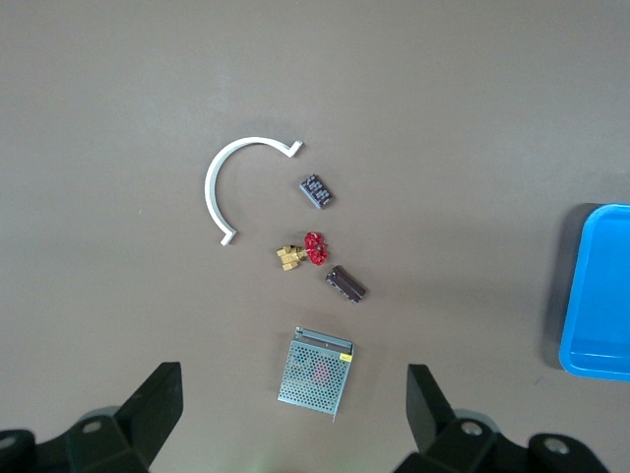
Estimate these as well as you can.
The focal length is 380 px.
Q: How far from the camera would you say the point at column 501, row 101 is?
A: ~54.8 centimetres
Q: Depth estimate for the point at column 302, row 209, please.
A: ~60.1 centimetres
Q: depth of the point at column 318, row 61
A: ~56.1 centimetres
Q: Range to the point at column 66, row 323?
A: ~67.5 centimetres
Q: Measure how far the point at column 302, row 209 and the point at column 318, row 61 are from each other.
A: ~22.0 centimetres
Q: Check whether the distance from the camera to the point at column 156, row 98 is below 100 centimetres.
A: yes
